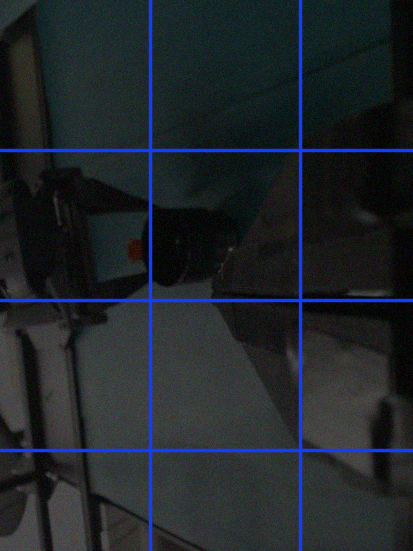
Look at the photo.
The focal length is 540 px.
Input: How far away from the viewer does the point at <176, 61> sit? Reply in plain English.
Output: Depth: 55.6cm.
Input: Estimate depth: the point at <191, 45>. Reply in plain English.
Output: Depth: 53.7cm.
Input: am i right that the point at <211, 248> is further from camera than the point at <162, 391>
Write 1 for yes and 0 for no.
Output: 0
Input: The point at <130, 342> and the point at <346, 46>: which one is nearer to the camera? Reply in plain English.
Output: Pretty sure it's the point at <346, 46>.
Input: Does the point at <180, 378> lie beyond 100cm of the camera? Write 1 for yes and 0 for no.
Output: 0
